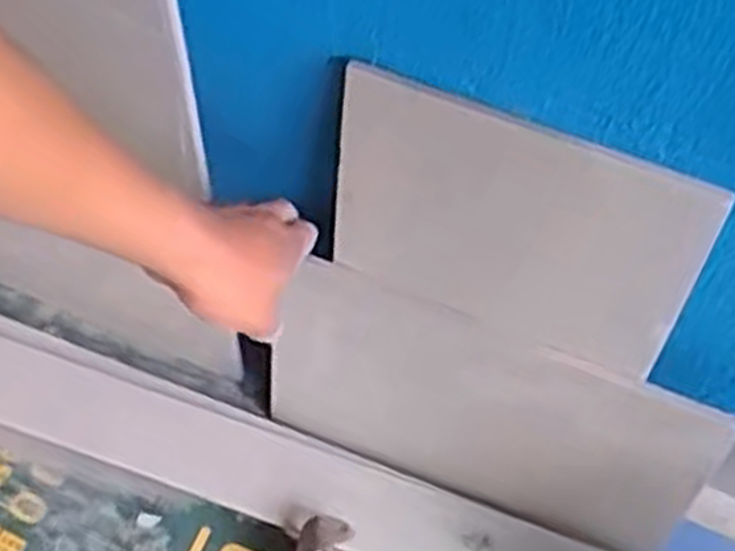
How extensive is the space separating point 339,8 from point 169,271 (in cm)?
17.8

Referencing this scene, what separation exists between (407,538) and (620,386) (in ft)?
0.84

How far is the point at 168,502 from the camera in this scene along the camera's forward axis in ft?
3.03

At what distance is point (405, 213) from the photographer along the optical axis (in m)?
0.71

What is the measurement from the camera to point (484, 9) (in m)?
0.56

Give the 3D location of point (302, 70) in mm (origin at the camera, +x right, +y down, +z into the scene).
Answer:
(-40, -126, 644)

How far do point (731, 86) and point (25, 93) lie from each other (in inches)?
13.22

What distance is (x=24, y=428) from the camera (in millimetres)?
938

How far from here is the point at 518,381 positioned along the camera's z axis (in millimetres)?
769

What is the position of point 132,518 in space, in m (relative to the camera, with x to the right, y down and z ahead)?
(-0.199, 0.207, 0.923)

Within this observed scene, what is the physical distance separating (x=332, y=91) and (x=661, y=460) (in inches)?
14.13

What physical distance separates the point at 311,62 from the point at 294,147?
0.262 ft

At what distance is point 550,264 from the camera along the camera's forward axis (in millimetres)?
681

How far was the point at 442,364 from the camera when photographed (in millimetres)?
803

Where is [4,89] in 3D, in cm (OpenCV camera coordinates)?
(-14.0, -7.2, 41.0)

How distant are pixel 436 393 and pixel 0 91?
1.622ft

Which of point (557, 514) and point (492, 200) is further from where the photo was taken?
point (557, 514)

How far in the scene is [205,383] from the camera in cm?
96.8

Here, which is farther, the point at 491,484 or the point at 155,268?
the point at 491,484

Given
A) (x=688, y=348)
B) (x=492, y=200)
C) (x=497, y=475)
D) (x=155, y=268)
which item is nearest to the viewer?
(x=155, y=268)

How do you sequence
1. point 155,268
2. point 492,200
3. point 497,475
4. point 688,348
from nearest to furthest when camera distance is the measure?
point 155,268
point 492,200
point 688,348
point 497,475

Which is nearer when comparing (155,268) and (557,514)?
(155,268)

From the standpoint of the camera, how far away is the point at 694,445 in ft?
2.41
